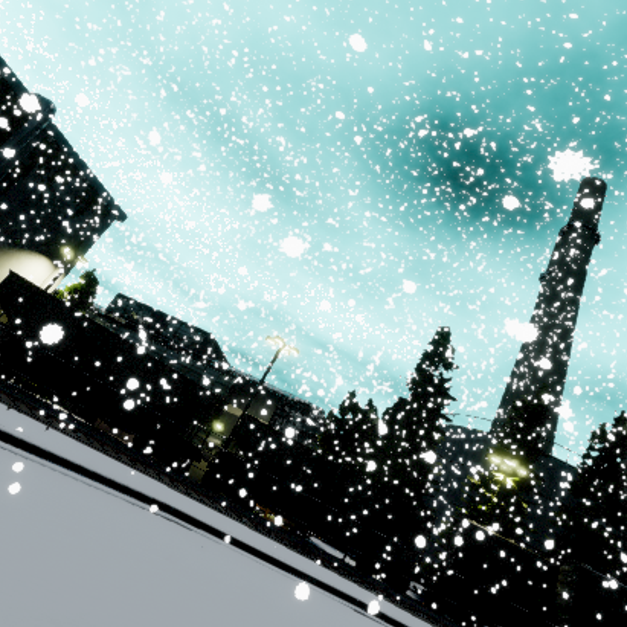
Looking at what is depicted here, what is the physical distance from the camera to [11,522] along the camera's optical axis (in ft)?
20.9

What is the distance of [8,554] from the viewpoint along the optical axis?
17.5 ft

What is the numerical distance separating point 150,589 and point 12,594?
8.23 ft

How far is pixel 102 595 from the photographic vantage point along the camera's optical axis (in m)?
5.58

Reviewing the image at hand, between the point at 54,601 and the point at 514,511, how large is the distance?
3633cm

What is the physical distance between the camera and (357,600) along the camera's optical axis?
625 inches

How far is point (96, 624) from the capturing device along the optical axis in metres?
4.80

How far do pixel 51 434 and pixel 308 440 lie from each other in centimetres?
3491

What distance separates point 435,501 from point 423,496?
517 cm

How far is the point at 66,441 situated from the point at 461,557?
21.6 m

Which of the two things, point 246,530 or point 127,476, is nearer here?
point 127,476

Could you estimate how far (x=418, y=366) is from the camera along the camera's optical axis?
42104mm

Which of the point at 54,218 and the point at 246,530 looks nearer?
the point at 246,530

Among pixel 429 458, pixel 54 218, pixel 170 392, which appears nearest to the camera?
pixel 429 458

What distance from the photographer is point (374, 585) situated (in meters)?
23.5

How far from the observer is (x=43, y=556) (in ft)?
19.1

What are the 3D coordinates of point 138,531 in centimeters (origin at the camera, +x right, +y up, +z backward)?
(-313, -389, -983)

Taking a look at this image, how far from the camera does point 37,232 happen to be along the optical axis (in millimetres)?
39186

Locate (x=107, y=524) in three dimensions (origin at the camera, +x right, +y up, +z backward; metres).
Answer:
(-3.40, -3.45, -9.08)

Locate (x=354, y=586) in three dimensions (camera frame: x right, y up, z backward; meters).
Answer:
(1.71, -10.16, -19.89)

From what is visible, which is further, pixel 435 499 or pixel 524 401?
pixel 435 499

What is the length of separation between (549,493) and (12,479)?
38870 millimetres

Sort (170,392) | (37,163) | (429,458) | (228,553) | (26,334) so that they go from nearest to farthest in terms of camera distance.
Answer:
(429,458) < (228,553) < (26,334) < (170,392) < (37,163)
